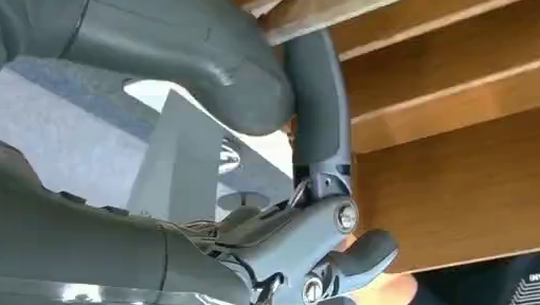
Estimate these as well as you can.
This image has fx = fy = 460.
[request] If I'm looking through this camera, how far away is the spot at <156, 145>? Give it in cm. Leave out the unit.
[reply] 136
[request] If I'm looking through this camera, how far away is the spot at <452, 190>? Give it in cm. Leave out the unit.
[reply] 21
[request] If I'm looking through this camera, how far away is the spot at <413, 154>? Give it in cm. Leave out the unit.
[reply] 22
